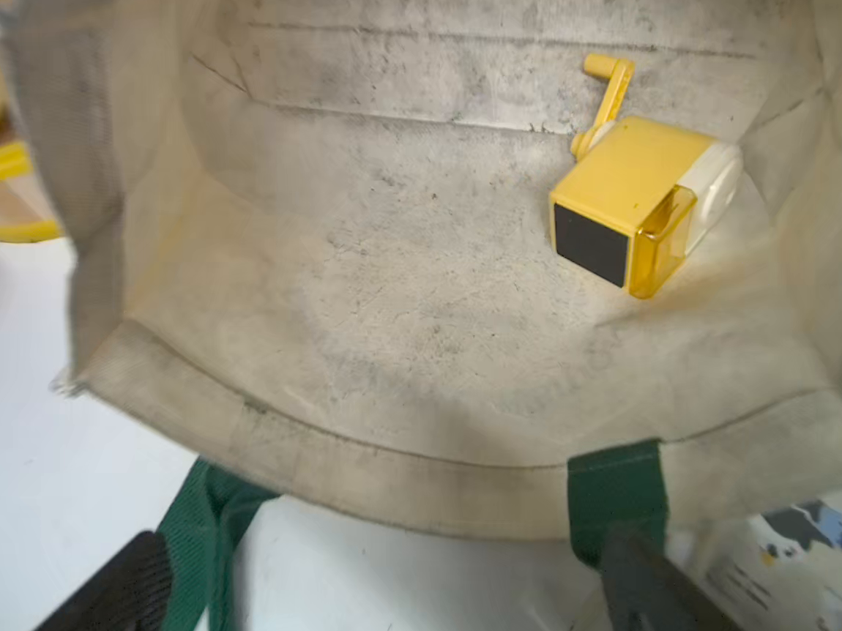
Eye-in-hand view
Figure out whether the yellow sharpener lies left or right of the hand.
right
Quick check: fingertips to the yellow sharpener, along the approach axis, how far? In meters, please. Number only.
0.168
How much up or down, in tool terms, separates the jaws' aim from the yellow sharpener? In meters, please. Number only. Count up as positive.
0.015
